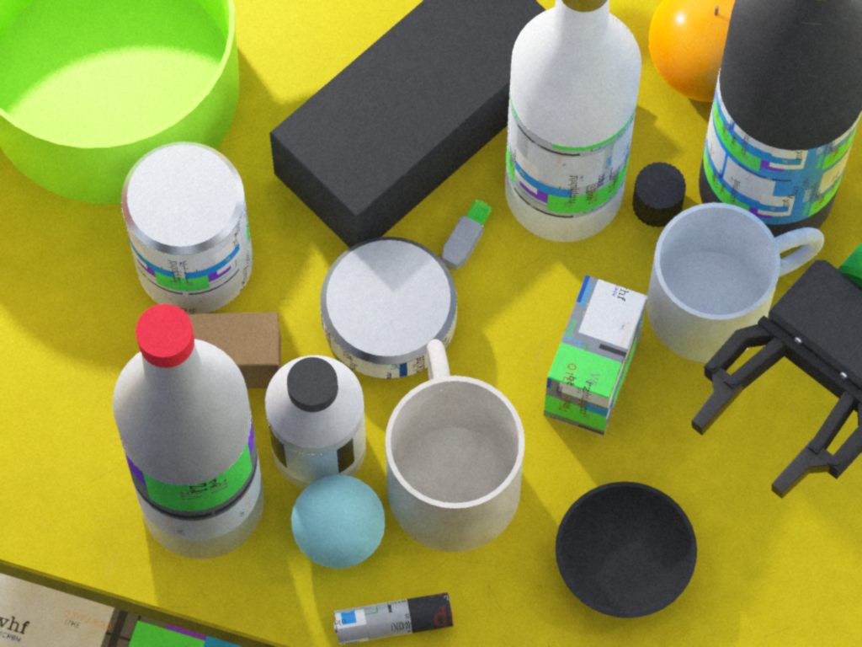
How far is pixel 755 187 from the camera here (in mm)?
1936

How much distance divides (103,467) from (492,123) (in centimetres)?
32.9

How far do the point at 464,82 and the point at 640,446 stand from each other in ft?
0.828

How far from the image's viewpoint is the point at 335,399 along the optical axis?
1.872 m

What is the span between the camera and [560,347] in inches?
75.54

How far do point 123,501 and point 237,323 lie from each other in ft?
0.429

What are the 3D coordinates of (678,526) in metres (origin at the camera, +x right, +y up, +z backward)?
(0.151, -0.124, -1.939)

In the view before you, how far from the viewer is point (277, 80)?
2.060 m

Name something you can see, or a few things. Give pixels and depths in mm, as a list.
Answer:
- bowl (625, 549): 1946 mm
- box (594, 355): 1917 mm

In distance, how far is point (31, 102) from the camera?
2.051 m

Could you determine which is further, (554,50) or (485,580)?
(485,580)

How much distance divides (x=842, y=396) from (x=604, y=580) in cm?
20.4

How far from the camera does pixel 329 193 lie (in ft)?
6.445

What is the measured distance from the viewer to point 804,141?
1.862m

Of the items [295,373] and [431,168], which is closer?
[295,373]

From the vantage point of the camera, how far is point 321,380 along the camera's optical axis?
185.9 centimetres

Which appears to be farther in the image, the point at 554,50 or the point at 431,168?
the point at 431,168

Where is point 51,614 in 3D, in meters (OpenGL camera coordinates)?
(-0.310, -0.238, -2.603)
